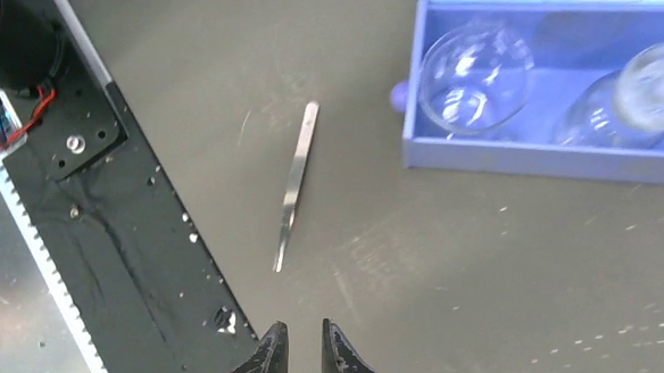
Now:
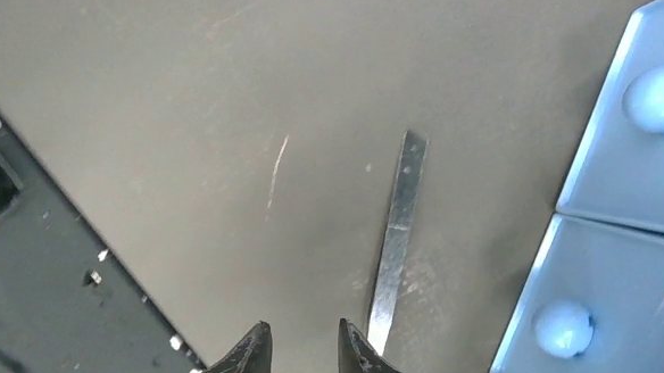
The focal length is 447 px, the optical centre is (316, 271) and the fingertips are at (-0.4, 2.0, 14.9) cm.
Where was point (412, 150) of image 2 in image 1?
[307, 119]
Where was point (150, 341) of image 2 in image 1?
[173, 217]
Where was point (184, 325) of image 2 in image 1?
[190, 207]
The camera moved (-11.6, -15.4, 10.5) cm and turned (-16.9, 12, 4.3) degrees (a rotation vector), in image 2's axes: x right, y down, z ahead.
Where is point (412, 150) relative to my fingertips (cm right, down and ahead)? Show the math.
In image 1: (307, 119)
Lens distortion: small
Corrected for the turn = (307, 119) rotated by (16.9, -12, -4.3) degrees = (182, -53)
Shift in x = 182 - 412 = -230 px
Pixels from centre = 182 - 316 = -134 px
Depth = (focal length * move right - pixels from centre * move ahead) / shift = (447 * (-11.6) - (-134) * 10.5) / (-230) = (-5185.2 - (-1407)) / (-230) = -3778.2 / (-230) = 16.4 cm
Right of the camera = (x - centre x) * depth / focal length = (412 - 316) * 16.4 / 447 = 3.5 cm
Down from the camera = (y - centre y) * depth / focal length = (150 - 271) * 16.4 / 447 = -4.4 cm
Offset = (right, down, depth) - fingertips = (3.5, -4.4, 16.4) - (-0.4, 2.0, 14.9) = (3.9, -6.4, 1.5) cm
Is that point where the fingertips would close? no
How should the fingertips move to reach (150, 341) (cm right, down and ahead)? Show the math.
In image 1: (173, 217)
Lens distortion: small
Corrected for the turn = (173, 217) rotated by (16.9, -12, -4.3) degrees = (32, 78)
Shift in y = 78 - 341 = -263 px
Pixels from centre = 78 - 271 = -193 px
Depth = (focal length * move down - pixels from centre * move ahead) / shift = (447 * (-15.4) - (-193) * 10.5) / (-263) = (-6883.8 - (-2026.5)) / (-263) = -4857.3 / (-263) = 18.5 cm
Right of the camera = (x - centre x) * depth / focal length = (150 - 316) * 18.5 / 447 = -6.9 cm
Down from the camera = (y - centre y) * depth / focal length = (341 - 271) * 18.5 / 447 = 2.9 cm
Offset = (right, down, depth) - fingertips = (-6.9, 2.9, 18.5) - (-0.4, 2.0, 14.9) = (-6.5, 0.9, 3.6) cm
Is that point where the fingertips would close? no
